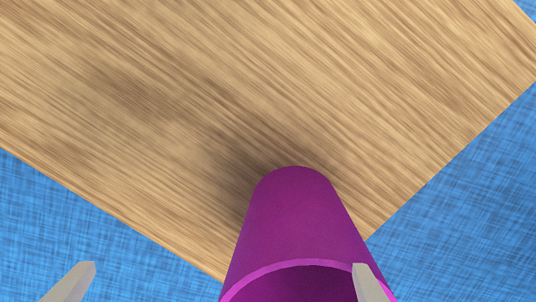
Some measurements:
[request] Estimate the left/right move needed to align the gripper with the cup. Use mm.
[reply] right by 27 mm
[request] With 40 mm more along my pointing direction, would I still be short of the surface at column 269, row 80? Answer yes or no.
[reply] yes
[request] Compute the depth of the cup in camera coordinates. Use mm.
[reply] about 162 mm
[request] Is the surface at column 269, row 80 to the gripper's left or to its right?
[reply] right
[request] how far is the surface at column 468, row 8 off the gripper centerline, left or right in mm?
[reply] right by 115 mm
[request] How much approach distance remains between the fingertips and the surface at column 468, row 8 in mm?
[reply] about 99 mm
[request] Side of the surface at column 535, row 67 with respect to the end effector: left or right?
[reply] right
